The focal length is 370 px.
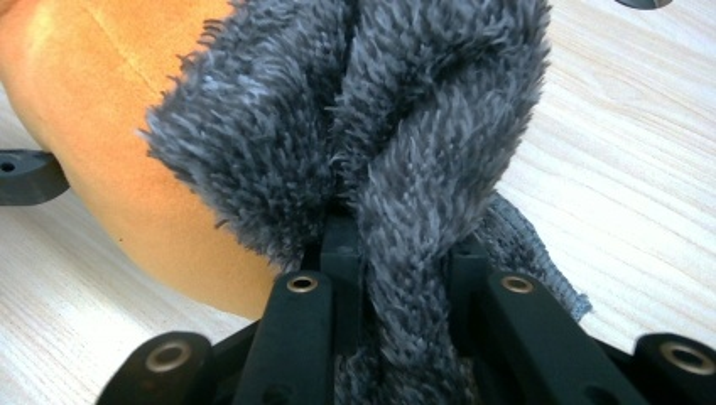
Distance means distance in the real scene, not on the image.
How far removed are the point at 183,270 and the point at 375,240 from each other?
6.2 cm

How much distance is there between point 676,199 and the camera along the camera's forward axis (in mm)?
188

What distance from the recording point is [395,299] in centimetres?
7.5

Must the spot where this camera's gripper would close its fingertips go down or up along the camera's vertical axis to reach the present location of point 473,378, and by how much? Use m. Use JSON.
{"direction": "down", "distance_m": 0.031}

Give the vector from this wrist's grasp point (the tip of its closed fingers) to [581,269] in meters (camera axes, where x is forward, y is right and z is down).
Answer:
(0.063, 0.099, 0.026)

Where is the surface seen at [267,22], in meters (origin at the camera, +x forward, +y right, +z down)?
(0.076, -0.019, -0.038)

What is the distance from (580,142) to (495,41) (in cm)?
16.2

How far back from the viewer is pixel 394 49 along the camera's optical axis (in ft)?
0.230

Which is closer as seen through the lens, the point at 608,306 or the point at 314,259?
the point at 314,259

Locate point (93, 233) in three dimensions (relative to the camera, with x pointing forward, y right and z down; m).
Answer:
(0.183, -0.132, 0.016)

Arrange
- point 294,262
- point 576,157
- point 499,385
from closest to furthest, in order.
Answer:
point 499,385 → point 294,262 → point 576,157

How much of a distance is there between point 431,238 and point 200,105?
0.053 meters

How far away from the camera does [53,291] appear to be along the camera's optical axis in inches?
6.83

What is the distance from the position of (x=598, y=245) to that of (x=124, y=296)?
230mm

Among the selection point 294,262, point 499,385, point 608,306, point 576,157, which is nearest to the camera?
point 499,385

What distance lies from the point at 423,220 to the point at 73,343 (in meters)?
0.179

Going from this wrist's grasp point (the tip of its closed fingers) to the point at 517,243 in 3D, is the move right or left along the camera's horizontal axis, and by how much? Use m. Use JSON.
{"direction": "right", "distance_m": 0.035}

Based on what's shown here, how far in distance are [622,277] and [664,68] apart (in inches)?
5.35

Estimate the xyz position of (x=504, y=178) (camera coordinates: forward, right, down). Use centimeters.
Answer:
(19.2, 7.7, -1.3)

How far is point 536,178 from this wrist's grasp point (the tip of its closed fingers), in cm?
11.9

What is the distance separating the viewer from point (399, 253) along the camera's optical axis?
75 millimetres

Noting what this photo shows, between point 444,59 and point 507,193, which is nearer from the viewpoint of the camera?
point 444,59

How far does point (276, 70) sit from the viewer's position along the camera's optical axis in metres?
0.073

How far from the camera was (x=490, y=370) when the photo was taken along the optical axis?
0.224 ft

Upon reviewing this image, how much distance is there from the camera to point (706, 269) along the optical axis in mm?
175

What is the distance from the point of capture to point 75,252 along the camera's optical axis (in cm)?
18.0

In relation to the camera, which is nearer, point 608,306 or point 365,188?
point 365,188
